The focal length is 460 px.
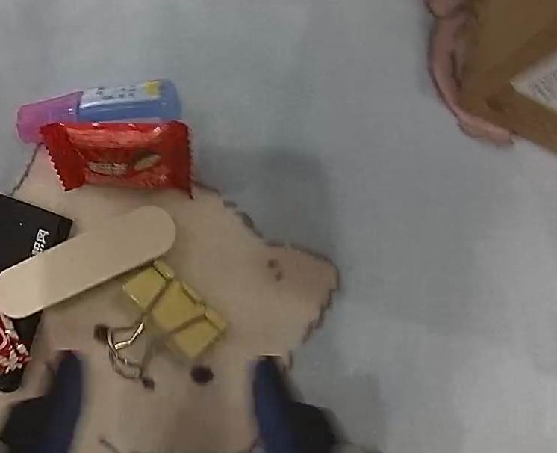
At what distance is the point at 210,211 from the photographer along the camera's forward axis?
15.7cm

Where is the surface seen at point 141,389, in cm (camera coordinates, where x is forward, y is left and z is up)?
(14.8, 4.6, -5.7)

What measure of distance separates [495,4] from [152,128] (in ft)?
0.417

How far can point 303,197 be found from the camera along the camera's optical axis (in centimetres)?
16.0

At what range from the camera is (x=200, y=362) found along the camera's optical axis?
15.1 cm

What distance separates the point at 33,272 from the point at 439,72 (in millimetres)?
168

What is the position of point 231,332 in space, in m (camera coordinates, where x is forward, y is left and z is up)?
(0.153, 0.015, -0.036)

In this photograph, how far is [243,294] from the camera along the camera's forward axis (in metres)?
0.154

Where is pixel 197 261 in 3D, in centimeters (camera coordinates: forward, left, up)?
(15.5, 2.7, -1.2)

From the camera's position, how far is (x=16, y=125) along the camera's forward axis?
144 mm

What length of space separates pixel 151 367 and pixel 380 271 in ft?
0.282

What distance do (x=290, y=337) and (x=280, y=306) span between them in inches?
0.43

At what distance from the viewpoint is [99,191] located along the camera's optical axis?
0.510 feet

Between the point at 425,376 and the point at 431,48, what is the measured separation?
0.124m

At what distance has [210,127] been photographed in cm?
16.1

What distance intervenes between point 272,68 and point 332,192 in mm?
50

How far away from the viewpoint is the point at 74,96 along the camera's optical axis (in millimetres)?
146

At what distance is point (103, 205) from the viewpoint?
15.5 cm
